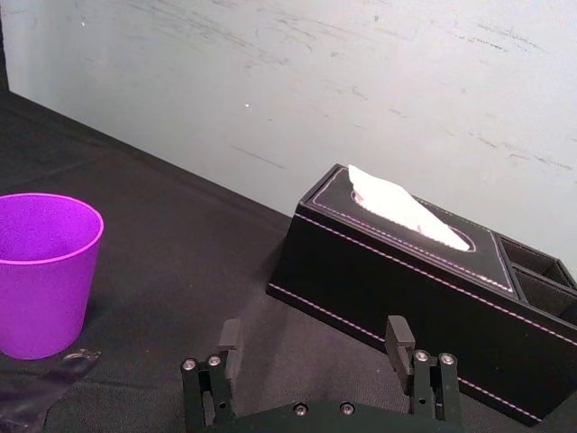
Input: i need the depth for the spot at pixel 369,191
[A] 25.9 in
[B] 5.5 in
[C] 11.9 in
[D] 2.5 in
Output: C
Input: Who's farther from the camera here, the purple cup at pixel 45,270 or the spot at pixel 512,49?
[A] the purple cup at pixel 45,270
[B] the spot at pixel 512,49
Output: B
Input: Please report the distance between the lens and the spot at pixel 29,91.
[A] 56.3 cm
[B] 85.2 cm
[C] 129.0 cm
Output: B
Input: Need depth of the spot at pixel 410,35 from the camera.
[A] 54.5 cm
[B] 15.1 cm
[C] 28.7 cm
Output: A
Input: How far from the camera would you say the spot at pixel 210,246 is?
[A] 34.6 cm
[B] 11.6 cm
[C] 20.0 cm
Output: A
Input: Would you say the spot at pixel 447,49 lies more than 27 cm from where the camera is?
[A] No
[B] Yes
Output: B
